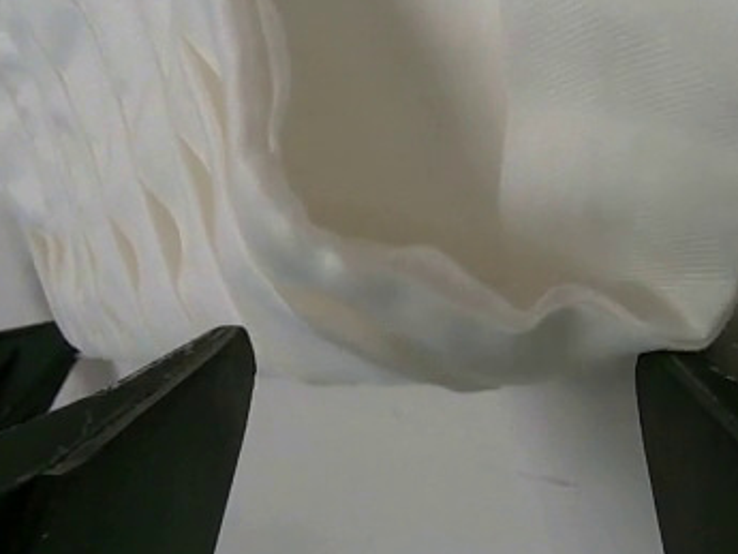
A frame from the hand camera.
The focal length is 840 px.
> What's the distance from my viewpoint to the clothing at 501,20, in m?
About 0.151 m
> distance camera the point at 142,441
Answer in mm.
About 109 mm
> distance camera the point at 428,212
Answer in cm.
About 17.2 cm
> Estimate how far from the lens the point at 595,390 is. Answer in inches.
About 6.6 in
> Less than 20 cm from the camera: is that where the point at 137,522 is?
Yes
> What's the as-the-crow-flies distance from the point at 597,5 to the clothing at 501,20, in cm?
About 2.4 cm
